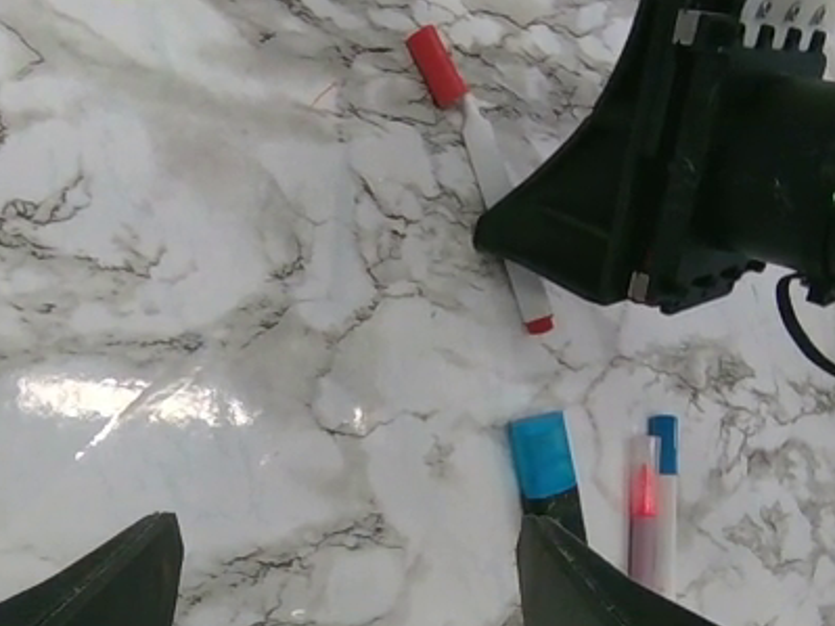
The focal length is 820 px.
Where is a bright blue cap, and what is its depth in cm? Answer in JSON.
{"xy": [538, 438], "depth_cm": 34.3}
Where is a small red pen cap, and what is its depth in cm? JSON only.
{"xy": [427, 49], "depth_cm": 33.0}
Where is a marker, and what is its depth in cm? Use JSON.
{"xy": [664, 428], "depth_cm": 40.6}
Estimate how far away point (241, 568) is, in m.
0.270
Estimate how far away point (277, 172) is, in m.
0.290
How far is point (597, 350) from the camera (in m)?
0.392
